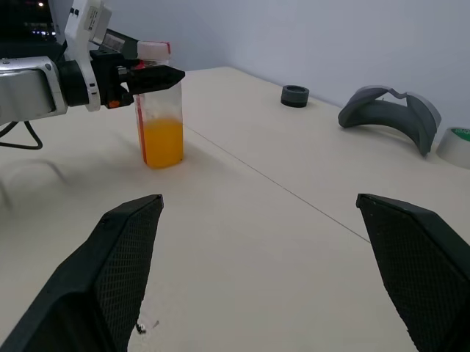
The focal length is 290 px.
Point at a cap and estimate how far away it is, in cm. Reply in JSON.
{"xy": [294, 97], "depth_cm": 66.1}
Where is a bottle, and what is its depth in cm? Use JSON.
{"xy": [158, 109], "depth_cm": 35.9}
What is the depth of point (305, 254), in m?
0.292
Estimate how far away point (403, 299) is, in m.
0.076
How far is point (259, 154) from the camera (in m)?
0.465
